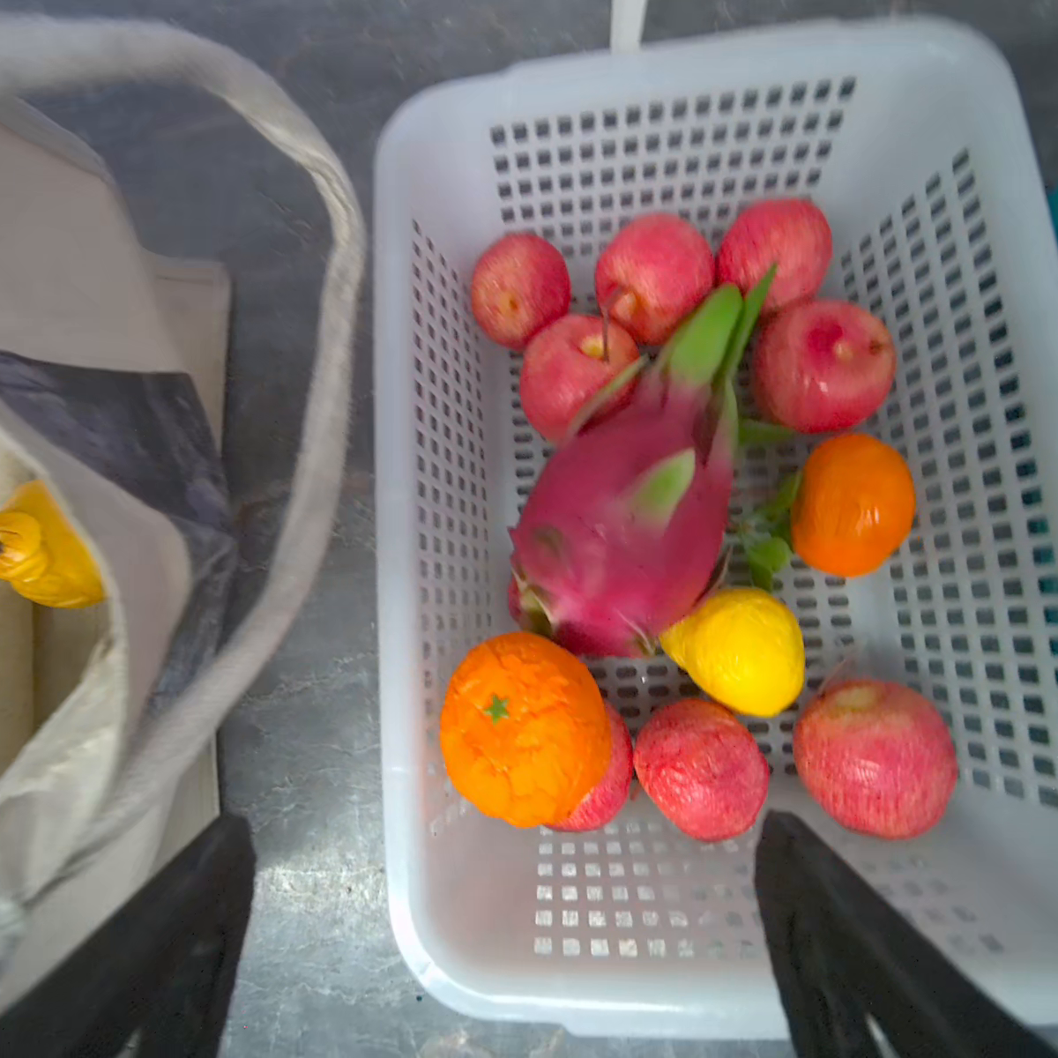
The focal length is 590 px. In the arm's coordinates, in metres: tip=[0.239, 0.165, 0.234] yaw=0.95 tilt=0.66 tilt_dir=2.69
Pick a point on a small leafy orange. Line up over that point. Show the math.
Small leafy orange: pixel (526, 733)
Spot straight below the gripper: (540, 725)
Error right in the image ≈ -0.005 m
Error up in the image ≈ -0.003 m
Image right, in the arm's axes = (cos(yaw), sin(yaw)) = (cos(0.95), sin(0.95)) = (0.582, 0.813)
Image up, in the arm's axes = (-sin(yaw), cos(yaw)) = (-0.813, 0.582)
Move = error right × image right + error up × image up = -0.005 × (0.582, 0.813) + (-0.003) × (-0.813, 0.582) = (0.000, -0.006) m
New position = tip + move = (0.239, 0.165) + (0.000, -0.006) = (0.239, 0.159) m
Distance to move = √(0.000² + (-0.006)²) = 0.006 m
Already lined up (within 0.02 m)? 0.006 < 0.02, so yes
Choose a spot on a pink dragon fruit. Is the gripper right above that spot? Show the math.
Pink dragon fruit: pixel (627, 512)
Spot straight below the gripper: (540, 725)
Error right in the image ≈ 0.034 m
Error up in the image ≈ 0.072 m
Image right, in the arm's axes = (cos(yaw), sin(yaw)) = (cos(0.95), sin(0.95)) = (0.582, 0.813)
Image up, in the arm's axes = (-sin(yaw), cos(yaw)) = (-0.813, 0.582)
Move = error right × image right + error up × image up = 0.034 × (0.582, 0.813) + 0.072 × (-0.813, 0.582) = (-0.039, 0.070) m
New position = tip + move = (0.239, 0.165) + (-0.039, 0.070) = (0.200, 0.235) m
Distance to move = √((-0.039)² + 0.070²) = 0.080 m
Lined up (within 0.02 m)? 0.080 ≥ 0.02, so no
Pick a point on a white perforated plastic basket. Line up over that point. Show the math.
White perforated plastic basket: pixel (603, 935)
Spot straight below the gripper: (540, 725)
Error right in the image ≈ 0.020 m
Error up in the image ≈ -0.074 m
Image right, in the arm's axes = (cos(yaw), sin(yaw)) = (cos(0.95), sin(0.95)) = (0.582, 0.813)
Image up, in the arm's axes = (-sin(yaw), cos(yaw)) = (-0.813, 0.582)
Move = error right × image right + error up × image up = 0.020 × (0.582, 0.813) + (-0.074) × (-0.813, 0.582) = (0.072, -0.027) m
New position = tip + move = (0.239, 0.165) + (0.072, -0.027) = (0.311, 0.138) m
Distance to move = √(0.072² + (-0.027)²) = 0.077 m
Already lined up (within 0.02 m)? 0.077 ≥ 0.02, so no
